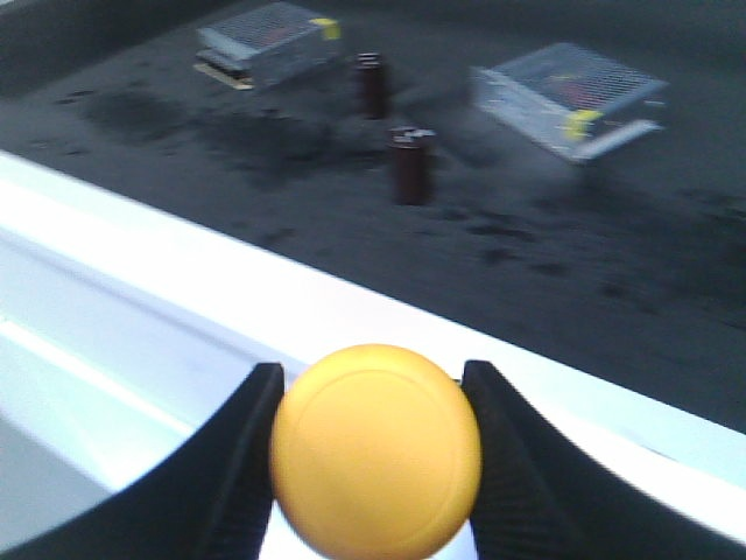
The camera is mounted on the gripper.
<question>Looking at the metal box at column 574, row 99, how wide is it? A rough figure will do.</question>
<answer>0.14 metres.</answer>
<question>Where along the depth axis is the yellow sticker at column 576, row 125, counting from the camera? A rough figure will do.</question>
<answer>0.45 metres.</answer>
